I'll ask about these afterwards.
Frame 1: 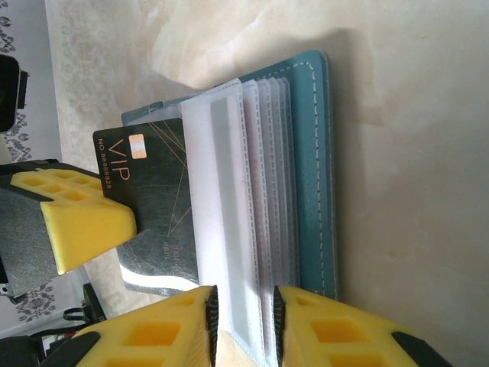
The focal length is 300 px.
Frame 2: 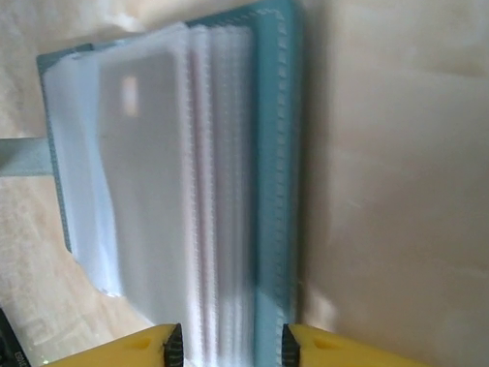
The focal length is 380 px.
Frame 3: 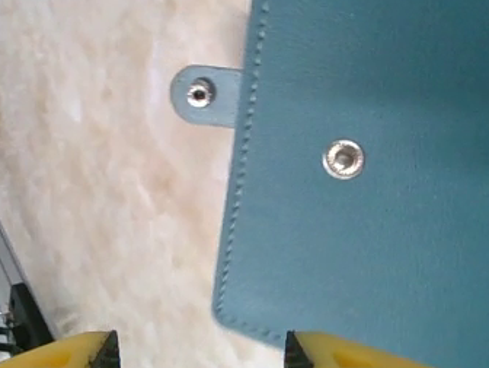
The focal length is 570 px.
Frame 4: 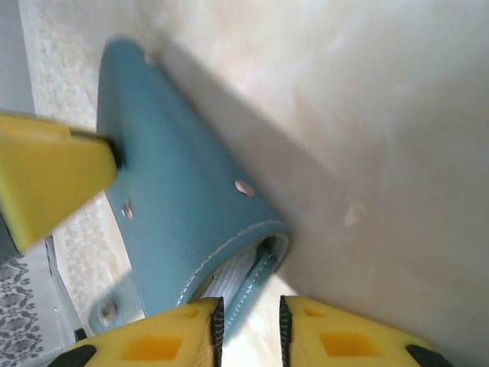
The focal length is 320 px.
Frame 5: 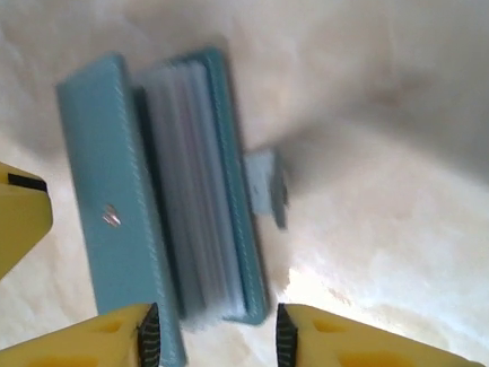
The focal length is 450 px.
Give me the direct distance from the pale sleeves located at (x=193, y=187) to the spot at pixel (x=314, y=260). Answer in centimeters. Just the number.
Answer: 4.9
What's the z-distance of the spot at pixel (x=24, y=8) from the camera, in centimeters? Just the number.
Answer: 22.1
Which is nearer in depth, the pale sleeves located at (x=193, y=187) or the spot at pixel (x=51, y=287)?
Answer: pale sleeves located at (x=193, y=187)
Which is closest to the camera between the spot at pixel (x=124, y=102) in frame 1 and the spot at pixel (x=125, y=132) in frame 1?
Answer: spot at pixel (x=125, y=132) in frame 1
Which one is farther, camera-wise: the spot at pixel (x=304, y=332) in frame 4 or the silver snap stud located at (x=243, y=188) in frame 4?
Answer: silver snap stud located at (x=243, y=188) in frame 4
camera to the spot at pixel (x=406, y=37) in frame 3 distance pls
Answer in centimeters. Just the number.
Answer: 11.6
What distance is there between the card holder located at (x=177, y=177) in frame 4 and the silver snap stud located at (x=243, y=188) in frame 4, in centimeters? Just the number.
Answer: 2.0
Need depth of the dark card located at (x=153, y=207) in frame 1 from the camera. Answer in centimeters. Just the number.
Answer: 14.1
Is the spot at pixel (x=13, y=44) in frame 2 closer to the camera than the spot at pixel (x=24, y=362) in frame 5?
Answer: No
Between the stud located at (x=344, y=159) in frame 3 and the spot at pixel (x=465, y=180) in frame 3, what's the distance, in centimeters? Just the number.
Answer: 2.5
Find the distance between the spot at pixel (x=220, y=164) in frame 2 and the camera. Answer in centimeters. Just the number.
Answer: 9.2
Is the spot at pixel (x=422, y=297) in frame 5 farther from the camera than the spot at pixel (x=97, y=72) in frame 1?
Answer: No
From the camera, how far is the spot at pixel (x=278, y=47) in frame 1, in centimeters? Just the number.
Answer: 9.8
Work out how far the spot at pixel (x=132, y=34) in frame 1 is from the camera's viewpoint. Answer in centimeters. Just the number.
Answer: 18.8
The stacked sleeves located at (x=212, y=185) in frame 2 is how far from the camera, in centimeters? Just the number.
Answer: 9.3
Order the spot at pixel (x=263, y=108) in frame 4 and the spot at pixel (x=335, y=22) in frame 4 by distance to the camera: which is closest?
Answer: spot at pixel (x=335, y=22) in frame 4
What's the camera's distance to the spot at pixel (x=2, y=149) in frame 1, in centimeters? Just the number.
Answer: 16.8
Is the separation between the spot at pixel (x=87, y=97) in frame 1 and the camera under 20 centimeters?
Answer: No
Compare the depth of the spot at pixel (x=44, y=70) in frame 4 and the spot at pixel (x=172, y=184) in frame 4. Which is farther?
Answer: spot at pixel (x=44, y=70) in frame 4
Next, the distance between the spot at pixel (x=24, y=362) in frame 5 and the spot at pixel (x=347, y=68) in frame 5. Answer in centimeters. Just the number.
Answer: 11.7
